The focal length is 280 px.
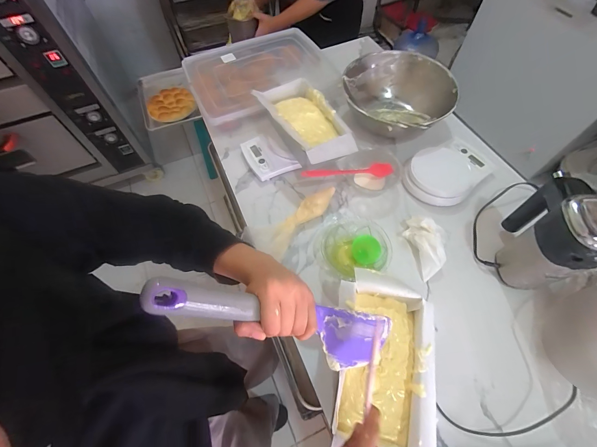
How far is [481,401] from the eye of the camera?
42.5 centimetres

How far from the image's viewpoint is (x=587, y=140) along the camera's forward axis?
1379mm

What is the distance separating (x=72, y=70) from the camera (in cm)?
105.0

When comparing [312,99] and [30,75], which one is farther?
[30,75]

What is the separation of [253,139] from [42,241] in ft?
1.726

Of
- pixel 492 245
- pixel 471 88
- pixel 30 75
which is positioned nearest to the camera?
pixel 492 245

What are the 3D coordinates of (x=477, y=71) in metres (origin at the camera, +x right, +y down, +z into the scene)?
(1.028, -0.876, 1.618)

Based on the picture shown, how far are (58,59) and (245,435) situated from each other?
1.342 m

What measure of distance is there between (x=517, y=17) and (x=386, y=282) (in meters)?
1.685

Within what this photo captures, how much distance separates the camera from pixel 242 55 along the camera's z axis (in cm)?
75.2

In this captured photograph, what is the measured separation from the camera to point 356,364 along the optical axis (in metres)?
0.364

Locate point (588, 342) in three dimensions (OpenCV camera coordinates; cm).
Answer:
(44.6, 18.3, 43.3)

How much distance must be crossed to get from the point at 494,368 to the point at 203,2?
157.2 centimetres

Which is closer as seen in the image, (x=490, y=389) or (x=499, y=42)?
(x=490, y=389)

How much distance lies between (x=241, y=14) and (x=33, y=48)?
2.337ft

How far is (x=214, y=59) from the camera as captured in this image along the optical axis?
750 mm

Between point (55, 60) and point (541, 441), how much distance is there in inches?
63.75

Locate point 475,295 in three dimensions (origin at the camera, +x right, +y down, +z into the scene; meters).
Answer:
(0.315, 0.128, 0.501)

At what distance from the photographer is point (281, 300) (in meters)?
0.270

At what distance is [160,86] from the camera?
1.388 m

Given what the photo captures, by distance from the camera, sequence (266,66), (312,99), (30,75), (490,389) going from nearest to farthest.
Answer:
1. (490,389)
2. (312,99)
3. (266,66)
4. (30,75)

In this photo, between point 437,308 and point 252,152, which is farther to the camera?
point 252,152

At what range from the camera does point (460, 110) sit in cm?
179.7
